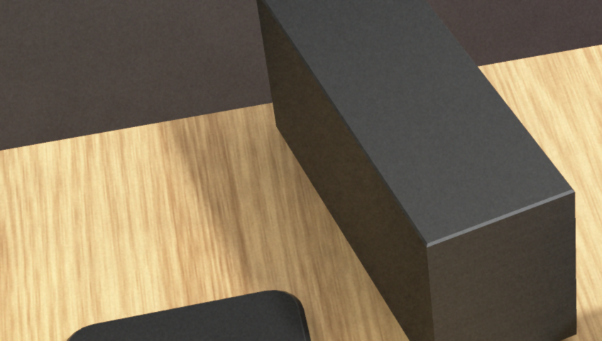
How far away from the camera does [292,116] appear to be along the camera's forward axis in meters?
0.622

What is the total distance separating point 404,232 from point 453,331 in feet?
0.111

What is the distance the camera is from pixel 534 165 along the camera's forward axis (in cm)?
53.7

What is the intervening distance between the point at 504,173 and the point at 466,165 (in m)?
0.011

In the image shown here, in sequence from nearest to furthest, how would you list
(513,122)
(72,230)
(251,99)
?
(513,122), (72,230), (251,99)

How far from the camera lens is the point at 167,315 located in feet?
1.913

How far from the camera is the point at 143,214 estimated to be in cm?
62.9

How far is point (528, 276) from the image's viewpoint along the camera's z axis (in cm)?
54.4

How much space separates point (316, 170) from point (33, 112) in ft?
0.923

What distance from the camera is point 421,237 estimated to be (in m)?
0.522

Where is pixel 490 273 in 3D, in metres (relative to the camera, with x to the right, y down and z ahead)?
(0.054, 0.029, 0.536)

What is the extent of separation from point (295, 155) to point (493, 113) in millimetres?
103

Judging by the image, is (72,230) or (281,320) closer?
(281,320)

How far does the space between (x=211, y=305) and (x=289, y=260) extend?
3.5 centimetres

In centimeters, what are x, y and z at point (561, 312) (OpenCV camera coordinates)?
(7.7, 4.2, 56.0)

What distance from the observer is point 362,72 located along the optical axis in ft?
1.885

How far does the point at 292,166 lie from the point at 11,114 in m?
0.262

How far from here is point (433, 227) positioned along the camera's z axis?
0.523 metres

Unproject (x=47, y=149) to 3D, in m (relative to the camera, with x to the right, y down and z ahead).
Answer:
(-0.088, -0.007, 0.657)

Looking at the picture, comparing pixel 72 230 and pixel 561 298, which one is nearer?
pixel 561 298

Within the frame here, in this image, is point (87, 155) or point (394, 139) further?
point (87, 155)

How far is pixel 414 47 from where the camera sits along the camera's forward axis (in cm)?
58.1

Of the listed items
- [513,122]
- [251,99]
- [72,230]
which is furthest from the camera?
[251,99]
